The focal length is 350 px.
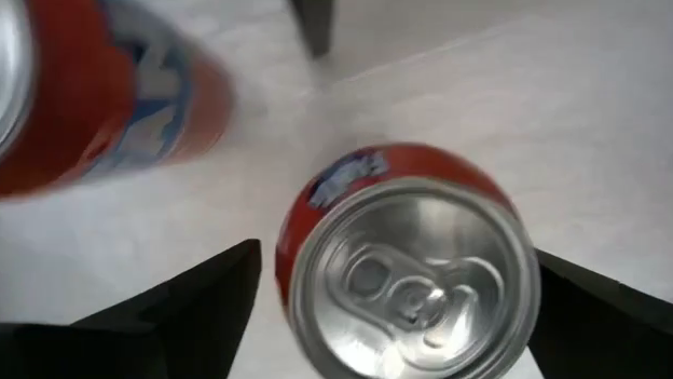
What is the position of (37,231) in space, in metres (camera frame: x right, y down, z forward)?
(-0.166, 0.023, 0.194)

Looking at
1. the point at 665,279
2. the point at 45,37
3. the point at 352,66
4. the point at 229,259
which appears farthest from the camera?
the point at 665,279

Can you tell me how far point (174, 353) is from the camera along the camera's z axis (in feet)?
0.208

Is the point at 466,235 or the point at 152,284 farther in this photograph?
the point at 152,284

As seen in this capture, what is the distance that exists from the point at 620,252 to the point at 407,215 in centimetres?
20.9

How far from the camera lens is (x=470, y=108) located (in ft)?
0.625

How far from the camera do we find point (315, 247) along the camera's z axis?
0.082 m

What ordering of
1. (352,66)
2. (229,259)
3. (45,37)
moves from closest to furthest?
1. (45,37)
2. (229,259)
3. (352,66)

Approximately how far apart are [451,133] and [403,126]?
2.7cm

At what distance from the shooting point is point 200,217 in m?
0.196

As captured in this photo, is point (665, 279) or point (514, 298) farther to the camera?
point (665, 279)

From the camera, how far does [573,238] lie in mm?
208

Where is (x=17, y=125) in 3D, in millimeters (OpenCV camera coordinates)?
(-62, -12, 68)

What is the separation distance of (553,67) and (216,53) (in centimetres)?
18.1

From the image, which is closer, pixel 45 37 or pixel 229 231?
pixel 45 37

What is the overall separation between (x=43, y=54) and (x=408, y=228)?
0.083 metres

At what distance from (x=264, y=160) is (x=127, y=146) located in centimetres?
9.6

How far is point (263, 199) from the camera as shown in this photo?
195mm

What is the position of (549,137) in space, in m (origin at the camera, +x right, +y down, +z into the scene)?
(0.121, -0.029, 0.195)

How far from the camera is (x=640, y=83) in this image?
0.192m

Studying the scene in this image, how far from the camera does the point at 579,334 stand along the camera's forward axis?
7.1 centimetres

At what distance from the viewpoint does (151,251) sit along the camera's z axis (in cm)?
19.8
